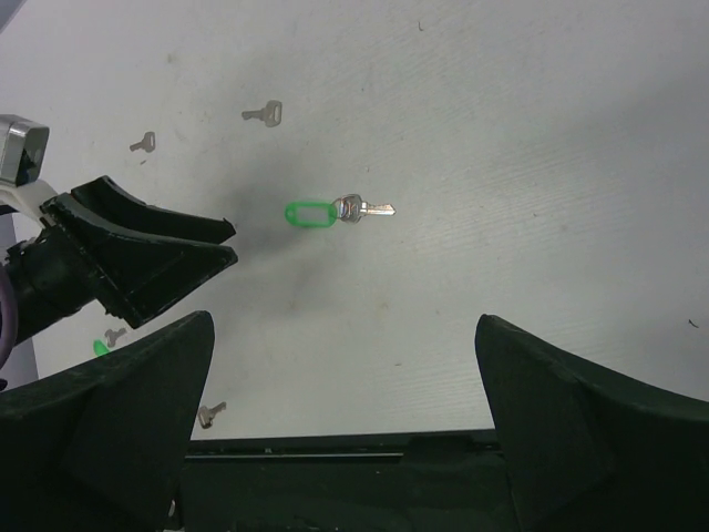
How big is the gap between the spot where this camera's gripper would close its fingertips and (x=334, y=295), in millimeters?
245

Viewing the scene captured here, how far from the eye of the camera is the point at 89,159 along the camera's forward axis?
605 mm

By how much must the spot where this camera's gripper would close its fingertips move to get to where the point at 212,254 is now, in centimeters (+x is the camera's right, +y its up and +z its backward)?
(-9.8, 2.6, -16.6)

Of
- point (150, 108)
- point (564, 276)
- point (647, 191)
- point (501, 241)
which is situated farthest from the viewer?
point (150, 108)

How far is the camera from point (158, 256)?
11.59 inches

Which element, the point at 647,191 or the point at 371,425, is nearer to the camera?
the point at 647,191

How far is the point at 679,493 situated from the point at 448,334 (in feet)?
0.918

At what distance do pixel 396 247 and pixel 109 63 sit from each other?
1.585ft

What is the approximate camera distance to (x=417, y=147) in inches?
13.51

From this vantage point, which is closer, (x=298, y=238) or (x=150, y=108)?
(x=298, y=238)

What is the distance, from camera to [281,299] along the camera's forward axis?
427 mm

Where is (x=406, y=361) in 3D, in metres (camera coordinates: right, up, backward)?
(0.044, -0.080, -0.359)

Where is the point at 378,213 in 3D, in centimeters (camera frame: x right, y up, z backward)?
(2.2, 4.3, -36.5)

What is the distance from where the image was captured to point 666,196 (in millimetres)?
259

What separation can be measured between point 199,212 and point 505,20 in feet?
1.149

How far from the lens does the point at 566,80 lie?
0.284 metres

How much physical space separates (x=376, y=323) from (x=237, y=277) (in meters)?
0.168

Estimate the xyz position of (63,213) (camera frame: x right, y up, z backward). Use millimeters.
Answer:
(-177, 31, -265)

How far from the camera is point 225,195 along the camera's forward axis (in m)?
0.462

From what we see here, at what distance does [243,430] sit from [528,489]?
0.415 meters

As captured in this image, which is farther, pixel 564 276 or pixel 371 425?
pixel 371 425

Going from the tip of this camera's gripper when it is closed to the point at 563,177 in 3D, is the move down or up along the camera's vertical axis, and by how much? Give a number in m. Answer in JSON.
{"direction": "up", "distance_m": 0.076}

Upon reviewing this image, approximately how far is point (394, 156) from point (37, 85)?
0.650 m

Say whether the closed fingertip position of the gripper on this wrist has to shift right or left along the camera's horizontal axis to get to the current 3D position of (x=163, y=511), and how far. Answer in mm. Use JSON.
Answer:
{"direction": "left", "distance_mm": 44}

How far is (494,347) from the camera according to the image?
12.9 centimetres

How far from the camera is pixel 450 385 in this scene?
0.339 metres

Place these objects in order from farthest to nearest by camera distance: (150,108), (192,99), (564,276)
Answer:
(150,108) → (192,99) → (564,276)
